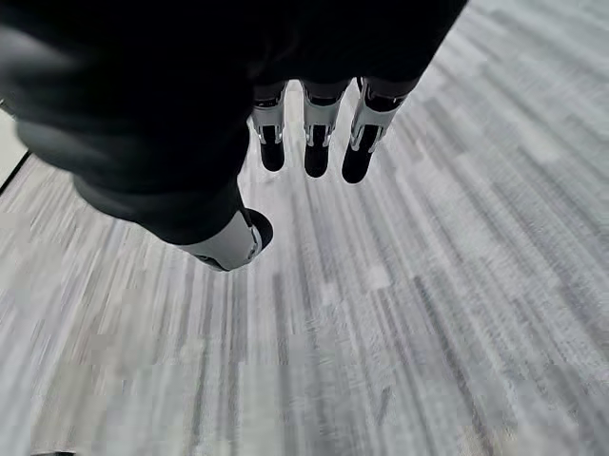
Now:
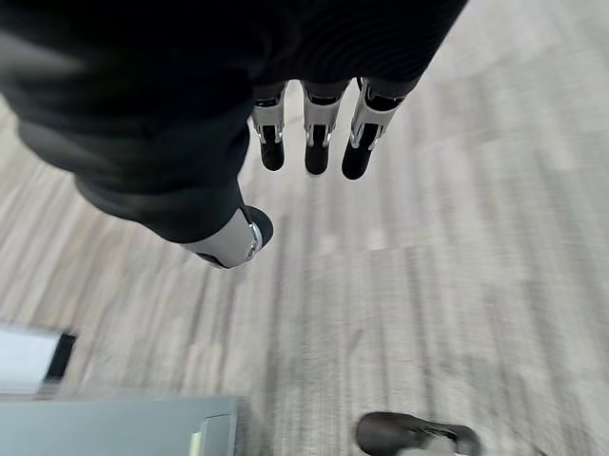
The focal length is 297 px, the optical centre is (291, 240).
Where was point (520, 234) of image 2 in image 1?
[532, 235]
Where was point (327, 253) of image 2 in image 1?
[329, 303]
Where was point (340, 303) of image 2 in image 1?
[355, 360]
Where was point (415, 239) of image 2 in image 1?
[419, 268]
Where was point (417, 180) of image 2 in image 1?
[403, 207]
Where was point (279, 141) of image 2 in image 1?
on the gripper
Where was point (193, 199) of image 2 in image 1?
on the gripper
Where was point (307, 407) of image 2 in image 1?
out of view
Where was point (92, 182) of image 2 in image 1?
on the gripper
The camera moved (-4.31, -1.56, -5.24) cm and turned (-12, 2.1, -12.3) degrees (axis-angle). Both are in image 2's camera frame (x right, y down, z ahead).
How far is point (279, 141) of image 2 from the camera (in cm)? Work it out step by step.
Match in image 1: it moves with the camera, so can't triangulate
Estimated depth: about 17.2 cm
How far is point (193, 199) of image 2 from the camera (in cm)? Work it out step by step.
Match in image 1: it moves with the camera, so can't triangulate
Estimated depth: about 6.7 cm
